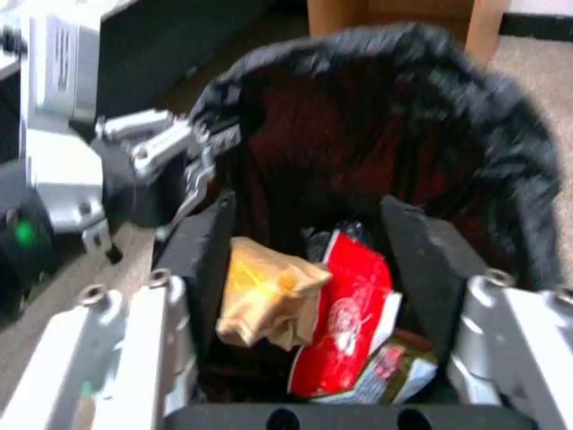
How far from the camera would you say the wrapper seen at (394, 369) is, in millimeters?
roughly 258 millimeters
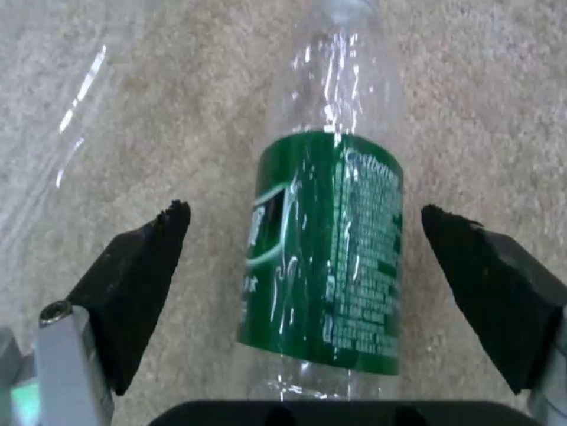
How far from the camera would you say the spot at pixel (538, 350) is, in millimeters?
roughly 75 millimeters
